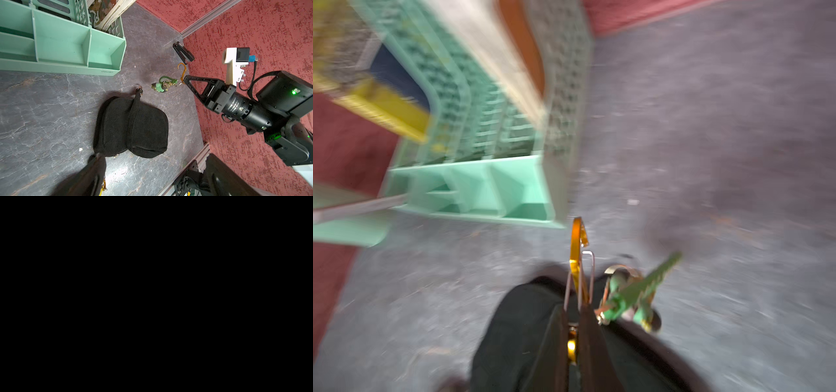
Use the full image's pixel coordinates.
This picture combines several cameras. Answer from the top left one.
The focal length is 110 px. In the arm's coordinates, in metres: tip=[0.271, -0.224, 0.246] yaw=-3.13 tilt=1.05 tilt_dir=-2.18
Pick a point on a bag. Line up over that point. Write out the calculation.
Bag: pixel (130, 129)
Where the gripper would land: (82, 144)
Error right in the image ≈ 0.091 m
Error up in the image ≈ 0.033 m
Image right, in the arm's axes = (cos(yaw), sin(yaw)) = (cos(-3.13), sin(-3.13)) = (-1.000, -0.012)
Image up, in the arm's axes = (-sin(yaw), cos(yaw)) = (0.012, -1.000)
Move = error right · image right + error up · image up = 0.091 · (-1.000, -0.012) + 0.033 · (0.012, -1.000) = (-0.091, -0.034) m
Target = tip + move = (0.271, -0.224) + (-0.091, -0.034) = (0.180, -0.258) m
Length of the move = √((-0.091)² + (-0.034)²) = 0.097 m
Lined up before the move (within 0.02 m)? 0.097 ≥ 0.02, so no
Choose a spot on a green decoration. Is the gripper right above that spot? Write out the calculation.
Green decoration: pixel (162, 86)
Where the gripper would land: (82, 144)
Error right in the image ≈ 0.139 m
Error up in the image ≈ 0.139 m
Image right, in the arm's axes = (cos(yaw), sin(yaw)) = (cos(-3.13), sin(-3.13)) = (-1.000, -0.012)
Image up, in the arm's axes = (-sin(yaw), cos(yaw)) = (0.012, -1.000)
Move = error right · image right + error up · image up = 0.139 · (-1.000, -0.012) + 0.139 · (0.012, -1.000) = (-0.137, -0.141) m
Target = tip + move = (0.271, -0.224) + (-0.137, -0.141) = (0.134, -0.365) m
Length of the move = √((-0.137)² + (-0.141)²) = 0.197 m
Lined up (within 0.02 m)? 0.197 ≥ 0.02, so no
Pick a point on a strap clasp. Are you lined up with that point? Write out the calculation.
Strap clasp: pixel (140, 89)
Where the gripper would land: (82, 144)
Error right in the image ≈ 0.148 m
Error up in the image ≈ 0.164 m
Image right, in the arm's axes = (cos(yaw), sin(yaw)) = (cos(-3.13), sin(-3.13)) = (-1.000, -0.012)
Image up, in the arm's axes = (-sin(yaw), cos(yaw)) = (0.012, -1.000)
Move = error right · image right + error up · image up = 0.148 · (-1.000, -0.012) + 0.164 · (0.012, -1.000) = (-0.146, -0.166) m
Target = tip + move = (0.271, -0.224) + (-0.146, -0.166) = (0.125, -0.390) m
Length of the move = √((-0.146)² + (-0.166)²) = 0.221 m
Lined up (within 0.02 m)? 0.221 ≥ 0.02, so no
